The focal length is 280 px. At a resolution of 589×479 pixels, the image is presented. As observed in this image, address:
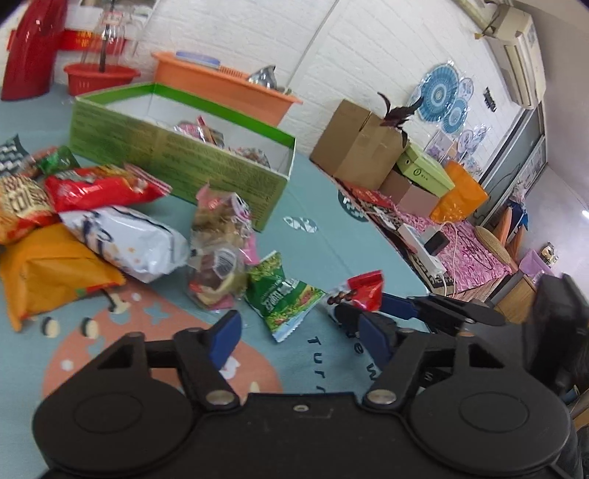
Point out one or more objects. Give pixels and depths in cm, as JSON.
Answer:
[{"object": "green snack packet", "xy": [282, 295], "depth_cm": 19.9}]

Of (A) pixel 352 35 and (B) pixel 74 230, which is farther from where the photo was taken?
(A) pixel 352 35

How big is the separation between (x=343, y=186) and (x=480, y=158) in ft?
4.557

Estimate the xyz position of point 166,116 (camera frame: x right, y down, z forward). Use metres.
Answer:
(-0.232, -0.235, 0.388)

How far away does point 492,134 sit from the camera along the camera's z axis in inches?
55.32

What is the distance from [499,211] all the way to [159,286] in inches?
121.93

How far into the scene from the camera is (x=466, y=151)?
1382 millimetres

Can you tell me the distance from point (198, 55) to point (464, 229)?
1699 mm

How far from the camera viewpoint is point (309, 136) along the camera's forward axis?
0.867 m

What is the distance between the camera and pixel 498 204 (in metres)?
2.288

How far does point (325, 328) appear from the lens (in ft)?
0.756

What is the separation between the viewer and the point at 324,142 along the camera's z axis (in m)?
0.874

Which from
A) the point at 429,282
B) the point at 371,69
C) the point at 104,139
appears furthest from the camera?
the point at 371,69

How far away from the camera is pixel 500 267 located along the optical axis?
54.11 inches

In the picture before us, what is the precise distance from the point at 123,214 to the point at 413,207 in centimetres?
103.6

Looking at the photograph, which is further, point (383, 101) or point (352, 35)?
point (383, 101)

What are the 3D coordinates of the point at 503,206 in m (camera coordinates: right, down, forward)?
(2.147, -0.493, 2.302)

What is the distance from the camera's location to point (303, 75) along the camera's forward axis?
2.248ft
